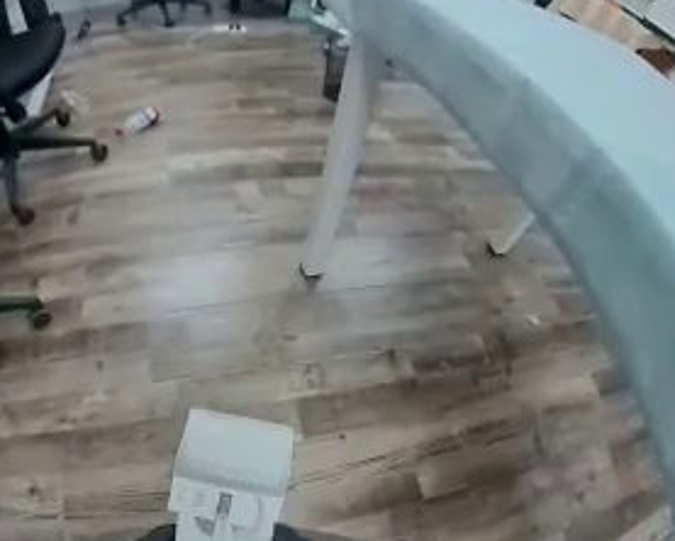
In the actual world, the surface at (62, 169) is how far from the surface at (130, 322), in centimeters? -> 78.0 centimeters
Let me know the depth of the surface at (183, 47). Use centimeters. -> 190.8 centimeters
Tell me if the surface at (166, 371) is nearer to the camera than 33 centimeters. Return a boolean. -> false
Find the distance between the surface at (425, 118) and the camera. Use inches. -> 71.6 inches
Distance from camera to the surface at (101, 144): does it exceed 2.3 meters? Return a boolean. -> false
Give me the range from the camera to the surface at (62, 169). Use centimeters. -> 113.7 centimeters
